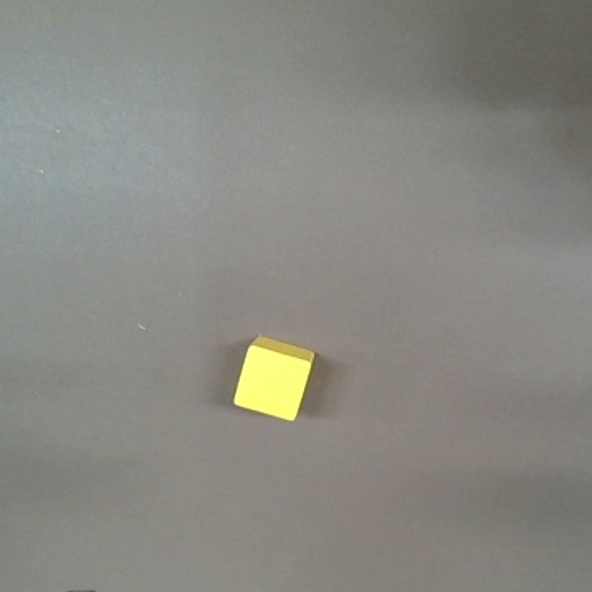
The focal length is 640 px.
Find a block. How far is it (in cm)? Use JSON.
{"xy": [273, 381], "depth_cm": 49.1}
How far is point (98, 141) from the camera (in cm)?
50.1
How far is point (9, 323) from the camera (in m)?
0.534
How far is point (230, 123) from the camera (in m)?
0.496
